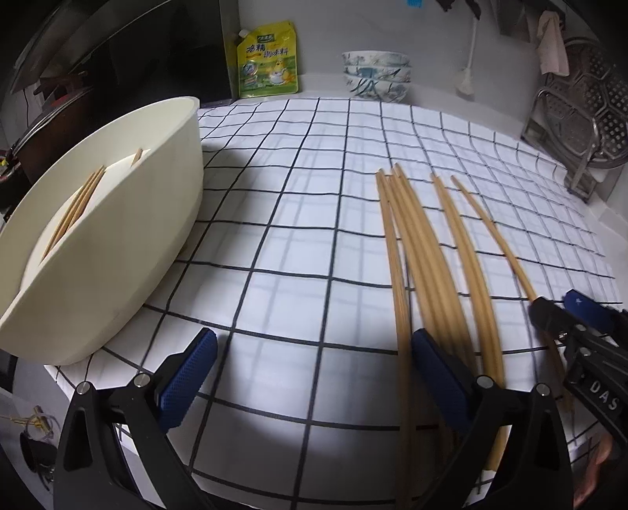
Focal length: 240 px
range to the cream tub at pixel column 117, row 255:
0.084 m
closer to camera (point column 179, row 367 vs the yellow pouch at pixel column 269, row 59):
point column 179, row 367
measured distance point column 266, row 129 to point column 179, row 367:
0.286 m
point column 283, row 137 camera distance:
0.252 m
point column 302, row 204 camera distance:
0.178 m
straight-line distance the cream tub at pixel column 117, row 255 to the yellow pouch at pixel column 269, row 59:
0.487 m
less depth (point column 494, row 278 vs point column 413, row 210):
point column 494, row 278
